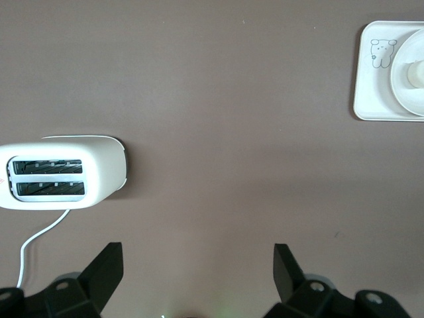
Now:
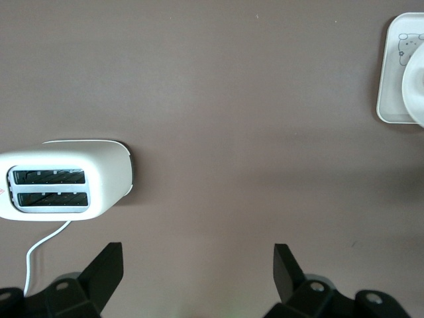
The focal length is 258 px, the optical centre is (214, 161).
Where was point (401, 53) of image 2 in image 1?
[374, 57]
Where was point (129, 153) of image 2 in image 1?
[124, 148]
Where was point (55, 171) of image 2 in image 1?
[53, 164]
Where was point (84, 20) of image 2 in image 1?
[82, 23]
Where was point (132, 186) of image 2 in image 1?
[126, 180]
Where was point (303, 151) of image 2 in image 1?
[288, 146]
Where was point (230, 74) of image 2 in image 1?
[219, 74]
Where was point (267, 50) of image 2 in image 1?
[253, 53]
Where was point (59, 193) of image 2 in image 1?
[56, 184]
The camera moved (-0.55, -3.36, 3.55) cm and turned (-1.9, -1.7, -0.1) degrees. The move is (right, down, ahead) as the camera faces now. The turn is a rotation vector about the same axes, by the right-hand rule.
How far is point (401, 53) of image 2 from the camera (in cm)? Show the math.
Match in image 1: (374, 57)
Lens distortion: small
Corrected for the turn = (374, 57) rotated by (1.9, 1.7, 0.1) degrees = (387, 45)
Shift in x = 387 - 401 = -14 px
Pixels from centre = 387 - 214 = 173 px
Depth = (focal length · move right - pixels from centre · move ahead) / shift = (258 · (-0.55) - 173 · 3.55) / (-14) = (-141.9 - 614.15) / (-14) = -756.05 / (-14) = 54.0 cm
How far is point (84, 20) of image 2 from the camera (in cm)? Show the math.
Match in image 1: (82, 23)
Lens distortion: small
Corrected for the turn = (82, 23) rotated by (1.9, 1.7, 0.1) degrees = (89, 14)
Shift in y = 14 - 20 = -6 px, too small to triangulate
Estimated depth ≈ 54.3 cm
